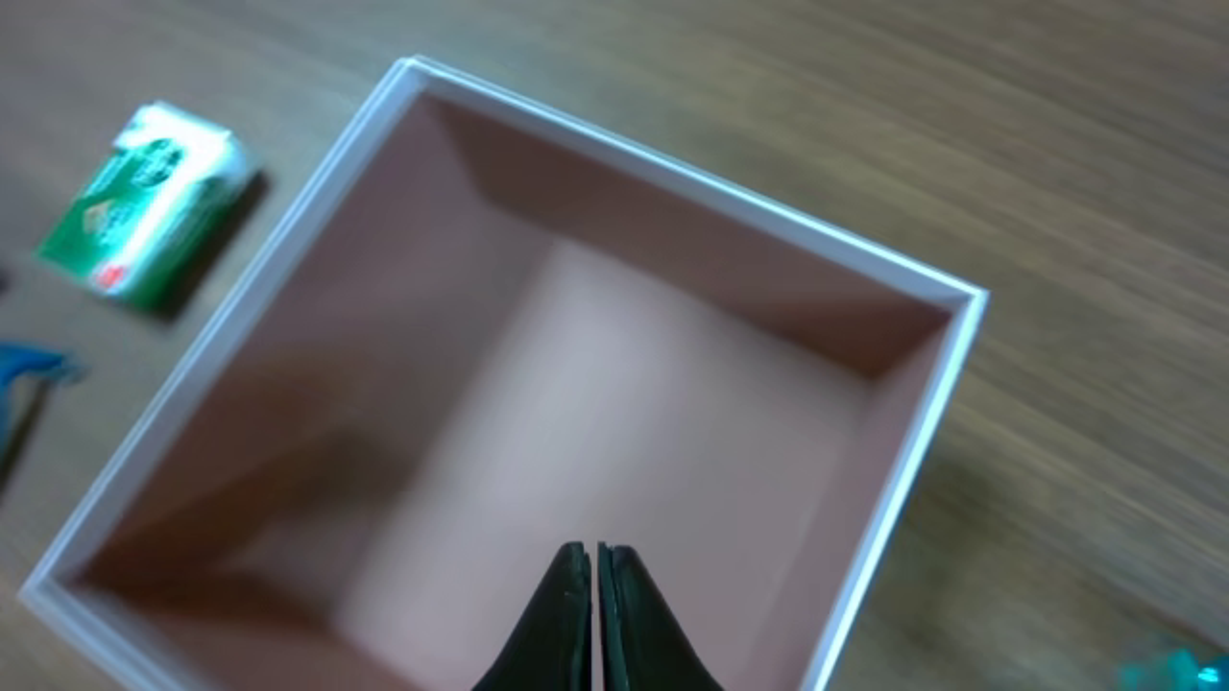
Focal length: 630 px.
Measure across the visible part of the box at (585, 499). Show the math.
Physical size ≈ 19.4 cm
Edges: (198, 338), (855, 612)
Size in the image = √((855 − 198)² + (612 − 338)²) = 712 px
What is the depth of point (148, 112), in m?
0.292
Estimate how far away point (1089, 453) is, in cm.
23.5
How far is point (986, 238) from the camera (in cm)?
26.5
